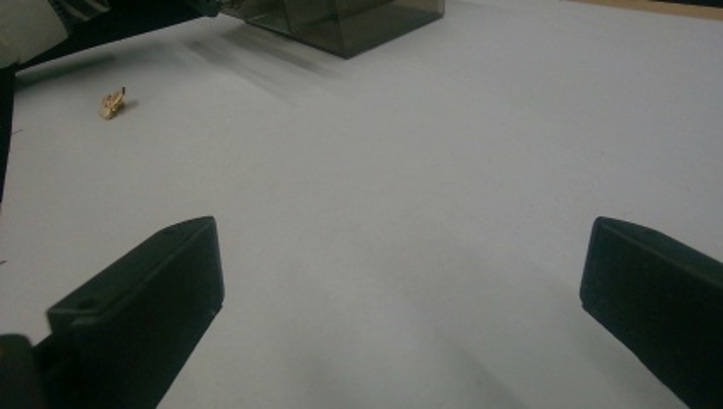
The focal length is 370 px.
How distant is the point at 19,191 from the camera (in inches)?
9.92

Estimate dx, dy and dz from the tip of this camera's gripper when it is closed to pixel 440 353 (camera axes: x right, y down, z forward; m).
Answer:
(0.022, 0.048, 0.027)

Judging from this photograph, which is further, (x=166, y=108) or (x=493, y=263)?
(x=166, y=108)

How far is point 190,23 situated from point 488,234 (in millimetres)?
530

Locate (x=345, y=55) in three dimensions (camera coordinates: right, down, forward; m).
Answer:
(-0.014, -0.141, 0.347)

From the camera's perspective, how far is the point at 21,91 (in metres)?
0.40

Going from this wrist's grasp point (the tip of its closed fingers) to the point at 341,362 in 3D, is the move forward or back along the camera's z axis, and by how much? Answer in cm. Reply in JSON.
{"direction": "forward", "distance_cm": 2.9}

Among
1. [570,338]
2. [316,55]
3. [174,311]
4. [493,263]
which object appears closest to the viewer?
[174,311]

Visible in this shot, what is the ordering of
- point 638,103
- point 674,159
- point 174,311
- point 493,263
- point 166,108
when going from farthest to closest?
point 166,108 > point 638,103 > point 674,159 > point 493,263 > point 174,311

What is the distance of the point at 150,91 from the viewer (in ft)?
1.16

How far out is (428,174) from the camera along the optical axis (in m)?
0.22

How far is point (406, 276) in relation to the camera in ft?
0.55

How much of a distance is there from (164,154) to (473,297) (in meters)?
0.23

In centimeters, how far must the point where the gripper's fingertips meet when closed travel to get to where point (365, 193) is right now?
10.0

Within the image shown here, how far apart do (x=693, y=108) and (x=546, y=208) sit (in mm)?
144

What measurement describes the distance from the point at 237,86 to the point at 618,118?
30.1 cm

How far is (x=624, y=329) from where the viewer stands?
0.264 ft

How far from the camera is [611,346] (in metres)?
0.14

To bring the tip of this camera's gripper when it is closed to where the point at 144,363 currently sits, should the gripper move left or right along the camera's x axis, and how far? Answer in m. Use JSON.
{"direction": "left", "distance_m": 0.044}

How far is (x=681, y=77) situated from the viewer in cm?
26.5

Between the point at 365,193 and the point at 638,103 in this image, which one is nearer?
the point at 365,193

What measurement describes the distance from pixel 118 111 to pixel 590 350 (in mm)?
383

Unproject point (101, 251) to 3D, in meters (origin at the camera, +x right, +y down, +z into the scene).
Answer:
(-0.141, 0.025, 0.200)

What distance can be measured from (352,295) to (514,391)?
2.81 inches

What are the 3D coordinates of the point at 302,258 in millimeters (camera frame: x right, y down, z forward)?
(-28, 26, 181)

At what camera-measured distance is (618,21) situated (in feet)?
1.15

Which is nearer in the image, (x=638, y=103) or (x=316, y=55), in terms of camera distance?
(x=638, y=103)
